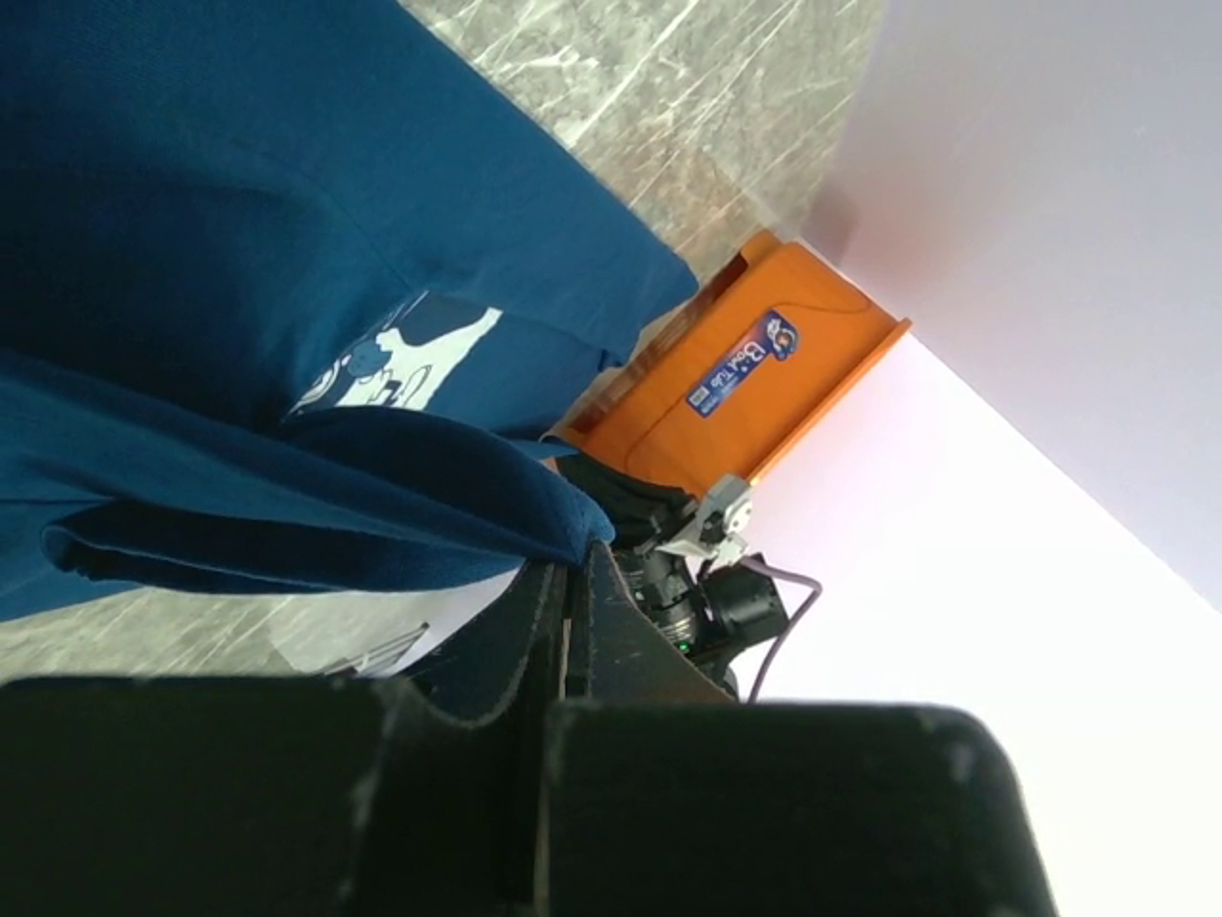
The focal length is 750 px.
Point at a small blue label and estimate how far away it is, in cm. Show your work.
Position in the image: (774, 339)
Edge pixels: (701, 415), (788, 323)
Apparent size = sqrt((788 - 701)^2 + (415 - 323)^2) = 127 px
Physical size: about 11.9 cm
Depth = focal length * physical size / apparent size = 750 * 11.9 / 127 = 70.3 cm
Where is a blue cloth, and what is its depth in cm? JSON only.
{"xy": [264, 201], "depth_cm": 20.0}
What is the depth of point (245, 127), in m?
0.175
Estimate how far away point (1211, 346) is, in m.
0.513
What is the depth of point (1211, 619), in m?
0.863
